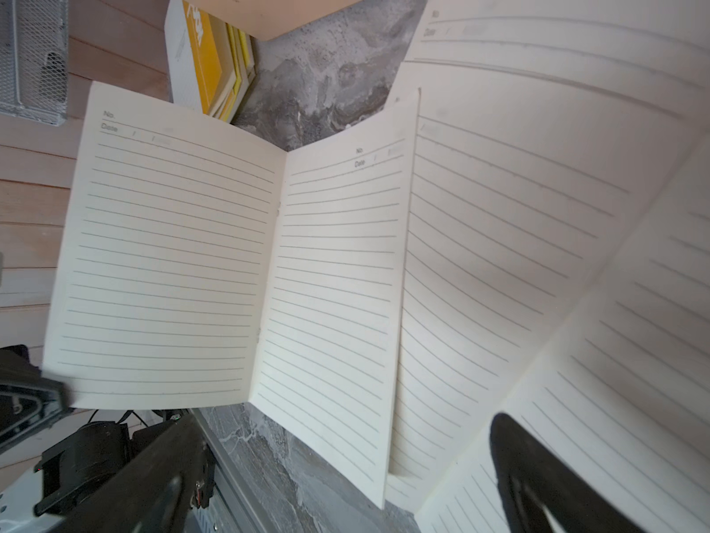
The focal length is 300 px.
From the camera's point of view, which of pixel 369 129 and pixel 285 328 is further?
pixel 285 328

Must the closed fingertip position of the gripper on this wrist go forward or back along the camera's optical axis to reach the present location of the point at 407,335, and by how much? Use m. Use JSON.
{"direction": "forward", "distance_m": 0.082}

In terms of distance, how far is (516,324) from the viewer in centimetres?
13.8

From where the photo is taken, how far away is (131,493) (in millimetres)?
64

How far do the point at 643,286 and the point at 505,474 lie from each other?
0.262 ft

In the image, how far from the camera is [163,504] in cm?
7.9

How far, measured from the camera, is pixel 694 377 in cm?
10.2

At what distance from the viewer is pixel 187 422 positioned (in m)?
0.087

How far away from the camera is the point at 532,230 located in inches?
5.23

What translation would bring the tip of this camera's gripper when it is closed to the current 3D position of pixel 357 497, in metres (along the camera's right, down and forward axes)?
(0.003, 0.100, 0.113)

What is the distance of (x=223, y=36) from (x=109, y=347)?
0.288 meters

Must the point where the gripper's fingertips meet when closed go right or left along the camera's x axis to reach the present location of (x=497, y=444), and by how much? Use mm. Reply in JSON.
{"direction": "right", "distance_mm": 46}

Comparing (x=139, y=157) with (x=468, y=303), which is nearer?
(x=468, y=303)

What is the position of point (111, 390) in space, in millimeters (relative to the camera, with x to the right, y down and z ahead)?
(-169, 80, 202)

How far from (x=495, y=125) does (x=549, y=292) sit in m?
0.076

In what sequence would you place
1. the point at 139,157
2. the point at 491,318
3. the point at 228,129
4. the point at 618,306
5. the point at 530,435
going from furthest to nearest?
1. the point at 228,129
2. the point at 139,157
3. the point at 491,318
4. the point at 618,306
5. the point at 530,435

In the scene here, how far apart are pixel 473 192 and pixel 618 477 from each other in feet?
0.396

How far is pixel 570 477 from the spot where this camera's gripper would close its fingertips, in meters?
0.057

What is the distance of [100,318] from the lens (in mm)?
197

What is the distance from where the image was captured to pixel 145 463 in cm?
7.1

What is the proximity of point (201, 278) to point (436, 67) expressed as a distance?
0.209 m

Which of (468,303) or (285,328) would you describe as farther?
(285,328)

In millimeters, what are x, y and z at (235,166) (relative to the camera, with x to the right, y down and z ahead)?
(-97, -75, 238)

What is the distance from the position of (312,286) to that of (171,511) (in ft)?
0.546

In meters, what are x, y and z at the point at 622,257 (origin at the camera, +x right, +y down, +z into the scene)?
(0.099, -0.003, 0.113)

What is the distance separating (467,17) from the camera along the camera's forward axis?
0.492 feet

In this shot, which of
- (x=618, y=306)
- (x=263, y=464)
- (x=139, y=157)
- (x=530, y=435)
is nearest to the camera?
(x=530, y=435)
